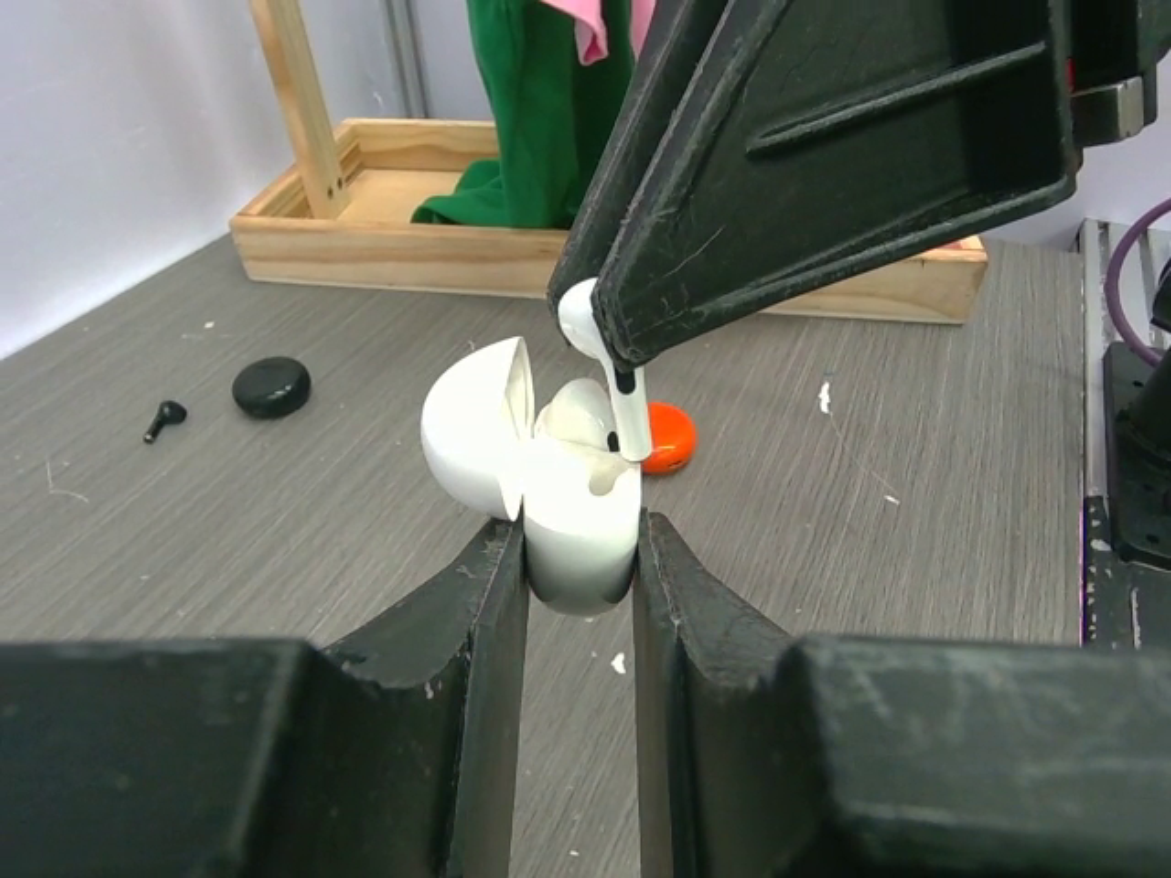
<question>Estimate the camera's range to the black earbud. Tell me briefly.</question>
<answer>It's 46.0 cm away.</answer>
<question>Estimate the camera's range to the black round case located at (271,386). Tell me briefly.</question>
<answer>It's 46.0 cm away.</answer>
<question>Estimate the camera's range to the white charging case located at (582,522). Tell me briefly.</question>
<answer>It's 11.7 cm away.</answer>
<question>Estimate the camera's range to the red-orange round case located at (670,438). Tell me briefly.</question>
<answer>It's 41.2 cm away.</answer>
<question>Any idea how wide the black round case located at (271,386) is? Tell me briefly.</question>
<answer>Close to 4.7 cm.</answer>
